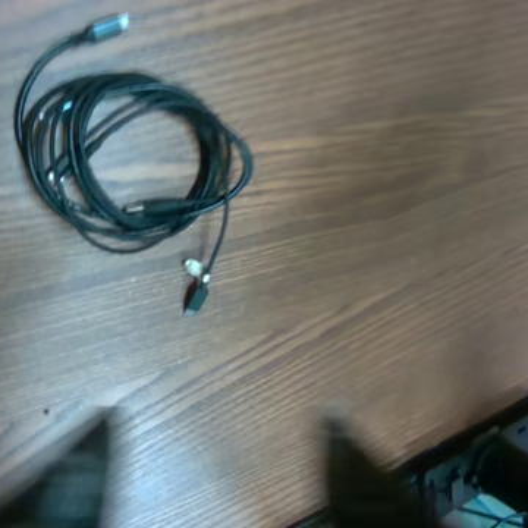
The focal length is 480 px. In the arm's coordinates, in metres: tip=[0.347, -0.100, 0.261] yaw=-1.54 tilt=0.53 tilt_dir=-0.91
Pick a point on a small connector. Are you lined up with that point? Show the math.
Small connector: pixel (110, 27)
Spot straight below the gripper: (60, 258)
Error right in the image ≈ 0.038 m
Error up in the image ≈ 0.156 m
Image right, in the arm's axes = (cos(yaw), sin(yaw)) = (cos(-1.54), sin(-1.54)) = (0.031, -1.000)
Image up, in the arm's axes = (-sin(yaw), cos(yaw)) = (1.000, 0.031)
Move = error right · image right + error up · image up = 0.038 · (0.031, -1.000) + 0.156 · (1.000, 0.031) = (0.157, -0.033) m
Goal = tip + move = (0.347, -0.100) + (0.157, -0.033) = (0.504, -0.133) m
Length of the move = √(0.157² + (-0.033)²) = 0.160 m
Lined up (within 0.02 m)? 0.160 ≥ 0.02, so no
